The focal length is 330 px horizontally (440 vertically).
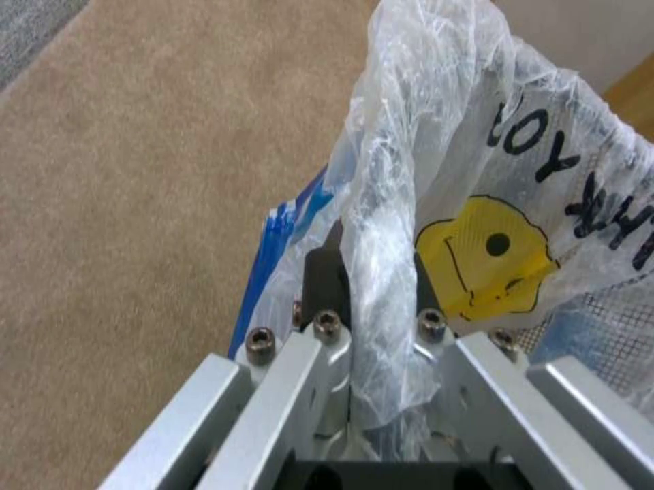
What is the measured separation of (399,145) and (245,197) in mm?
468

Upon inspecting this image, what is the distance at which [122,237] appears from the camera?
1.488ft

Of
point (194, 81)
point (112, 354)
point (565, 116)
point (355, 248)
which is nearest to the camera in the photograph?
point (355, 248)

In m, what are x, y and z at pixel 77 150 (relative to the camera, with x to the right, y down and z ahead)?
(-0.340, -0.101, 0.453)

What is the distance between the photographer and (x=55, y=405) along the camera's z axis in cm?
39.7

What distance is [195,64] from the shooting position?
59.2cm

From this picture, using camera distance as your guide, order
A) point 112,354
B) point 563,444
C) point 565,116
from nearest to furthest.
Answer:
point 563,444
point 565,116
point 112,354

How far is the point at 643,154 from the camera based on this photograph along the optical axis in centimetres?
15.2

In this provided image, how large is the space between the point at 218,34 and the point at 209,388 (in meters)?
0.680

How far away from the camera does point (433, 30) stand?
14.0 cm

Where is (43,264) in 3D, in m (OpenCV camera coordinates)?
(-0.348, 0.016, 0.408)

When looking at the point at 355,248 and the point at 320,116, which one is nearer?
the point at 355,248

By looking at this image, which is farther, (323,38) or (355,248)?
(323,38)

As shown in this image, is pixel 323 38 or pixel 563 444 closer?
pixel 563 444

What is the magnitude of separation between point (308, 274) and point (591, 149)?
0.149 metres

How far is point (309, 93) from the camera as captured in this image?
71.1 centimetres

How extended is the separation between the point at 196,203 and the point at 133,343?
0.174 m

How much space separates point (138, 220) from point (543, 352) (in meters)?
0.488

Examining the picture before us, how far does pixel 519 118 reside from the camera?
0.161m

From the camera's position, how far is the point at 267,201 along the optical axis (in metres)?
0.575

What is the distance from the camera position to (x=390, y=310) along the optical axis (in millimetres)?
99

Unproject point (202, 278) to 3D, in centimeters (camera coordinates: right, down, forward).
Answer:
(-18.0, 3.4, 49.0)

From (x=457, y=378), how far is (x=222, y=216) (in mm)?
486
